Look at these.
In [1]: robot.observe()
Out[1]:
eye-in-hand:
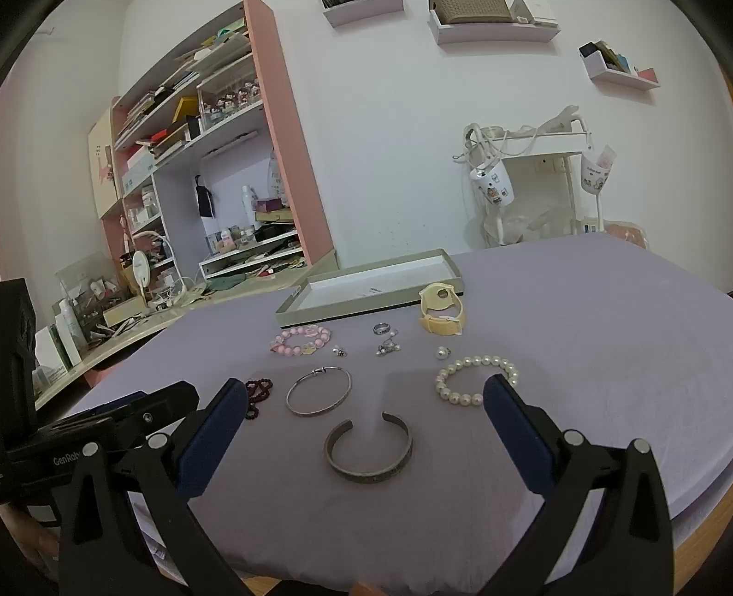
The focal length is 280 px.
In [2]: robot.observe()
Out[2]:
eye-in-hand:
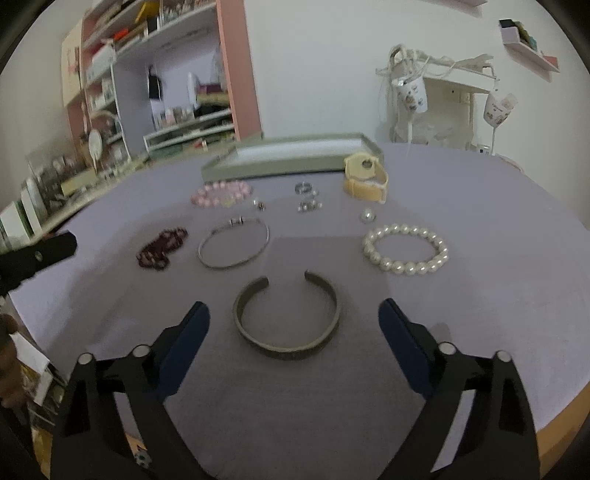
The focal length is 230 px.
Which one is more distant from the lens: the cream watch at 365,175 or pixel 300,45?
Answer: pixel 300,45
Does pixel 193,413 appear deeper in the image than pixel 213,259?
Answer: no
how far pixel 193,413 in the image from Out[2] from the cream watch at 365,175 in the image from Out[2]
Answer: 31.0 cm
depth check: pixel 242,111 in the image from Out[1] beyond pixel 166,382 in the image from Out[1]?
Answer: yes
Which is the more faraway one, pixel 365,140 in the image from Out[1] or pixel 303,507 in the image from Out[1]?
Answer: pixel 365,140 in the image from Out[1]
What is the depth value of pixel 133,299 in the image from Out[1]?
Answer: 97.0 cm
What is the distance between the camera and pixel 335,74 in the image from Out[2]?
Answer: 74.3 cm
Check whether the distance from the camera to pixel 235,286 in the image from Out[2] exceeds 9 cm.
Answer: yes
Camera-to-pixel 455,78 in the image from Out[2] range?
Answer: 43.2 cm
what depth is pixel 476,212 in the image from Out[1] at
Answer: 96.3 cm
